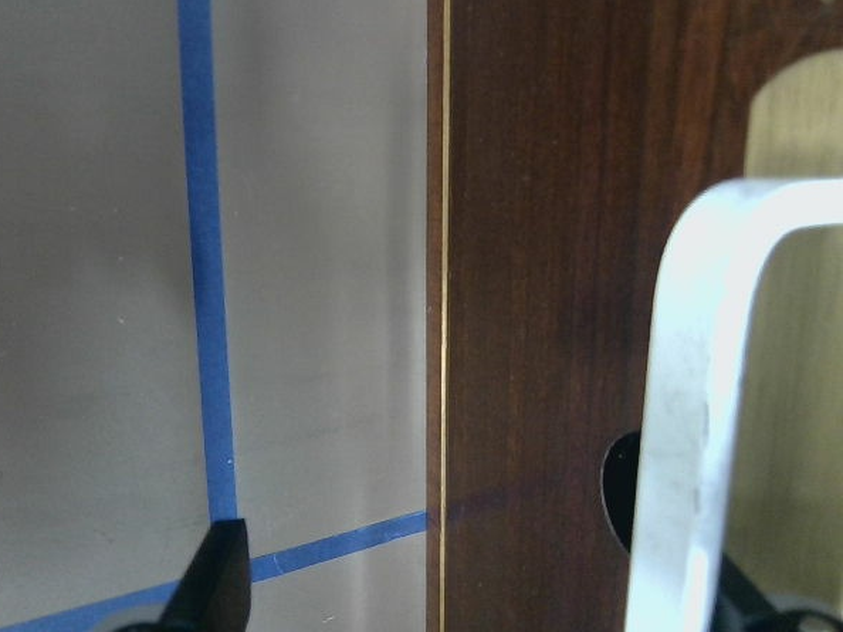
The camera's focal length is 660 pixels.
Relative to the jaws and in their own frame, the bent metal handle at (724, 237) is two inches to the right, three inches up and two inches back.
